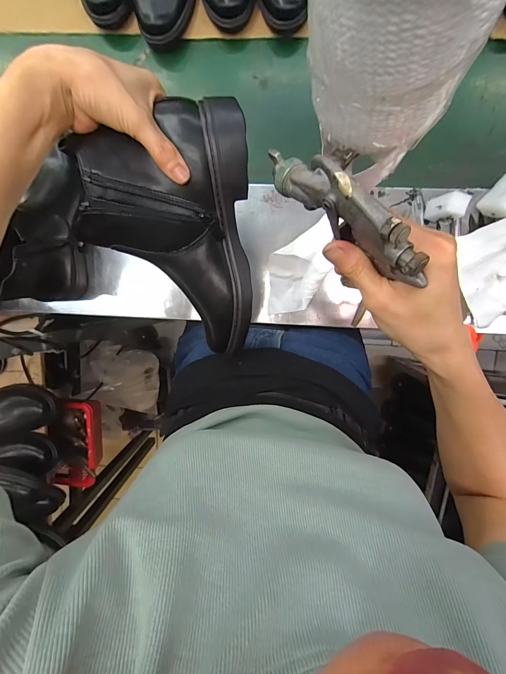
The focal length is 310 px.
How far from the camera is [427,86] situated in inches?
5.50

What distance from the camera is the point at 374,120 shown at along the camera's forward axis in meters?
0.160

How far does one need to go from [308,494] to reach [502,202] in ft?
1.660

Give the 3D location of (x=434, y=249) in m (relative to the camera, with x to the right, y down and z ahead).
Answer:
(0.113, -0.055, 0.194)

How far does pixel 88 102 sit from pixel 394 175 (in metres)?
0.492

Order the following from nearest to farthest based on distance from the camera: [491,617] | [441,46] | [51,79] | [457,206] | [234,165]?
[441,46] < [491,617] < [51,79] < [234,165] < [457,206]

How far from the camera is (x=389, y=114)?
0.154 metres

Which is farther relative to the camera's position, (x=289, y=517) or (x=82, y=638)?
(x=289, y=517)

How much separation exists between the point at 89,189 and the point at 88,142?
37 mm

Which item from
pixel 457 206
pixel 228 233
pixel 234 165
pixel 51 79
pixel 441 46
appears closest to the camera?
pixel 441 46

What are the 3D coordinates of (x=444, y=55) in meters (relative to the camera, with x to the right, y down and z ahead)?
(0.078, -0.114, 0.126)

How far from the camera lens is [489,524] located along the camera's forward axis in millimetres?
272

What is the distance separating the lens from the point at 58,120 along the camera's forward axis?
0.787 feet

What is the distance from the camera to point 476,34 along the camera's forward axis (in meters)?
0.124

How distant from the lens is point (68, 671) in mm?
119

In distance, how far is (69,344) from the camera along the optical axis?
78.7 cm

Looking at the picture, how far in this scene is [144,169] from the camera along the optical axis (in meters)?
0.275

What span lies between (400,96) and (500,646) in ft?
0.881

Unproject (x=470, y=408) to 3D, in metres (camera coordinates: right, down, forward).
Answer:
(0.174, 0.057, 0.248)

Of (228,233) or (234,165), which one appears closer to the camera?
(234,165)

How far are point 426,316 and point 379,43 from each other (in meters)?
0.148

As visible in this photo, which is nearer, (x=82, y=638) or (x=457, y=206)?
(x=82, y=638)

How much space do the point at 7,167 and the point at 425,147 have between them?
58.4 centimetres
